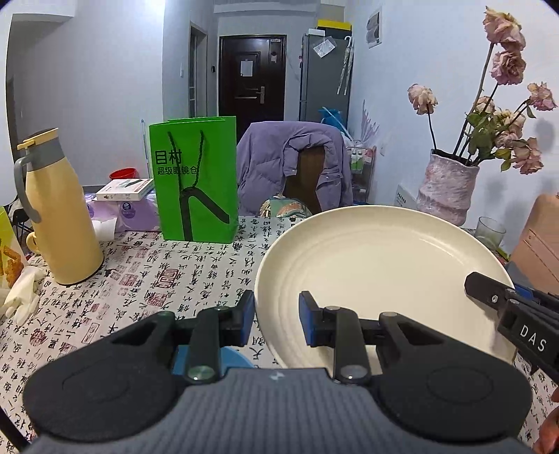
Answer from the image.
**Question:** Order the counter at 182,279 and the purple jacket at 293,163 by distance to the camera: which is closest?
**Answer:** the counter

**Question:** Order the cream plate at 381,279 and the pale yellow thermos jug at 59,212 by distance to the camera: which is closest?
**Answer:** the cream plate

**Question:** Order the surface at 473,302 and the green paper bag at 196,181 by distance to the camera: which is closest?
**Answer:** the surface at 473,302

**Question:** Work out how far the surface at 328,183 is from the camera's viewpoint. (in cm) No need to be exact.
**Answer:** 118 cm

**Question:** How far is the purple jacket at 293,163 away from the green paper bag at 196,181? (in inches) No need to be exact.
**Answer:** 29 in

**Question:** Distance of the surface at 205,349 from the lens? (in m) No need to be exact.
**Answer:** 0.07 m

